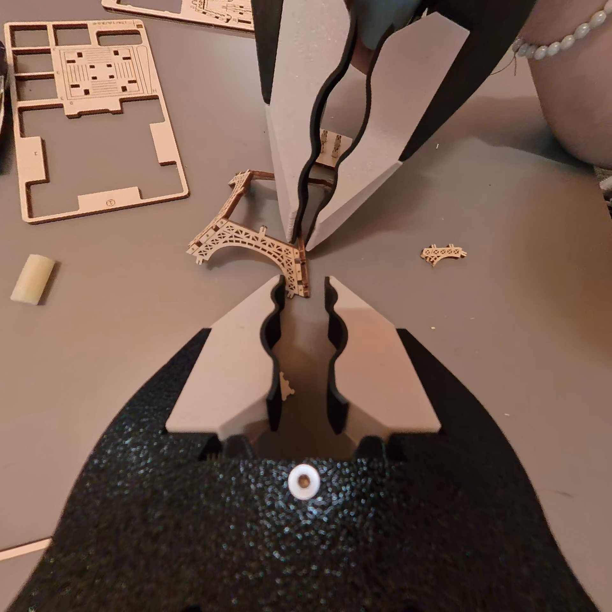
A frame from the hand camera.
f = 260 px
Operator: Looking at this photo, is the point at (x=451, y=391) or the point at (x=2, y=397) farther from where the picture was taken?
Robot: I think the point at (x=2, y=397).
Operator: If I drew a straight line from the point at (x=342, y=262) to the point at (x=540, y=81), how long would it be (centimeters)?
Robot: I'd say 20.6 cm.
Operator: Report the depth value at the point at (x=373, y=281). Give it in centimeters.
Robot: 16.7 cm.
